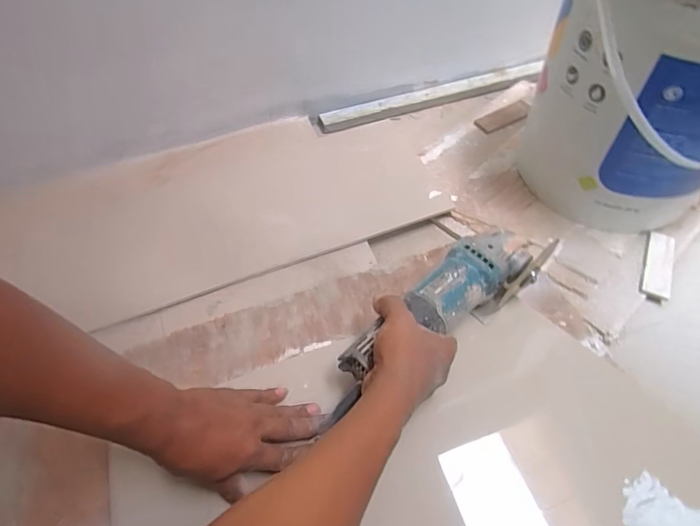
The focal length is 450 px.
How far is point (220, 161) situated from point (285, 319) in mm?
328

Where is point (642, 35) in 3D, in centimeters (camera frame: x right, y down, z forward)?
(28.0, -21.7, 42.9)

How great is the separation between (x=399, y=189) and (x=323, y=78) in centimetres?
23.8

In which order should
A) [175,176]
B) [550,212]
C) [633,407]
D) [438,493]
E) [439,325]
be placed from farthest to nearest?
[438,493] → [633,407] → [175,176] → [550,212] → [439,325]

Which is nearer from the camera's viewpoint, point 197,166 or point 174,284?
point 174,284

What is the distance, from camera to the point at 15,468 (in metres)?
0.48

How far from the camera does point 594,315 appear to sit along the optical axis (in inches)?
22.06

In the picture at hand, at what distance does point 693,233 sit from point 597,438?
2.02 meters

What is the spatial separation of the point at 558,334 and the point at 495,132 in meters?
1.83

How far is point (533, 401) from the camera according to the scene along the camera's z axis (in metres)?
2.34

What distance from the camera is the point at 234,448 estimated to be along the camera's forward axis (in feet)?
1.26

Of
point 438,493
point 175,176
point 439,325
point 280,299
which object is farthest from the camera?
point 438,493

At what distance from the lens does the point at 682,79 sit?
0.44 m

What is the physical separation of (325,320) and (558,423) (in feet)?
7.66

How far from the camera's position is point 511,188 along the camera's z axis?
0.67 meters

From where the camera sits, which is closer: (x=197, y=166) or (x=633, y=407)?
(x=197, y=166)

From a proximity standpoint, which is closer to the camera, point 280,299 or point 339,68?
point 280,299

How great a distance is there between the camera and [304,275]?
1.982 ft

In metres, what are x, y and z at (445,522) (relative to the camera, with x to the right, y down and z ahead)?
(0.492, 1.334, 2.312)

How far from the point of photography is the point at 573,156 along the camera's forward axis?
655mm

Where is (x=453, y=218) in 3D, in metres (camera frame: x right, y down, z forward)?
(0.152, -0.065, 0.659)

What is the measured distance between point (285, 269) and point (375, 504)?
7.613ft

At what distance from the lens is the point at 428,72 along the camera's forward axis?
811 mm
